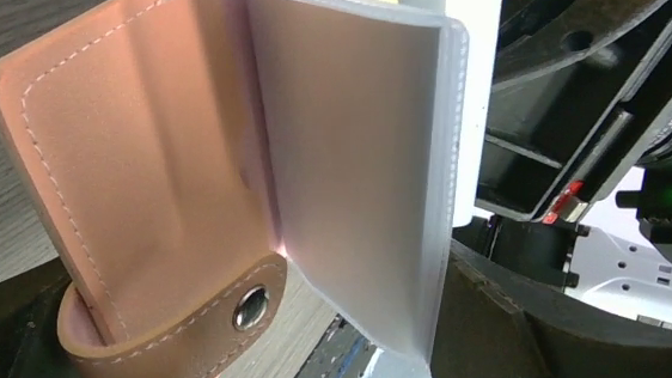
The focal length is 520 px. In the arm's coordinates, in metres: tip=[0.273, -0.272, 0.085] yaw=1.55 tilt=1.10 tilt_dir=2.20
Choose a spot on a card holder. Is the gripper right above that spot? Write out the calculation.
Card holder: pixel (123, 101)
Where the gripper would land: (108, 185)
Error right in the picture: about -0.057 m (measured in the arm's xy plane; from this camera angle, the point appears right of the landing spot)
Error up in the picture: about 0.047 m
Picture right, in the arm's axes = (cos(yaw), sin(yaw)) = (cos(1.55), sin(1.55)) = (0.021, 1.000)
Picture up, in the arm's axes = (-sin(yaw), cos(yaw)) = (-1.000, 0.021)
Move = error right * picture right + error up * picture up = -0.057 * (0.021, 1.000) + 0.047 * (-1.000, 0.021) = (-0.048, -0.056) m
New position = tip + move = (0.273, -0.272) + (-0.048, -0.056) = (0.225, -0.328) m
Length of the move = sqrt((-0.048)^2 + (-0.056)^2) = 0.074 m
Lined up (within 0.02 m)? 0.074 >= 0.02, so no
